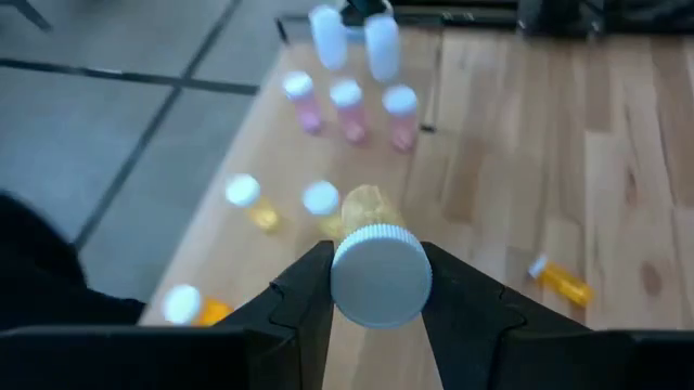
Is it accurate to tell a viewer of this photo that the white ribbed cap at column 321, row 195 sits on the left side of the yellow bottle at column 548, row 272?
yes
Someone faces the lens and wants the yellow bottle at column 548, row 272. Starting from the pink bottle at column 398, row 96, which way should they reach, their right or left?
left
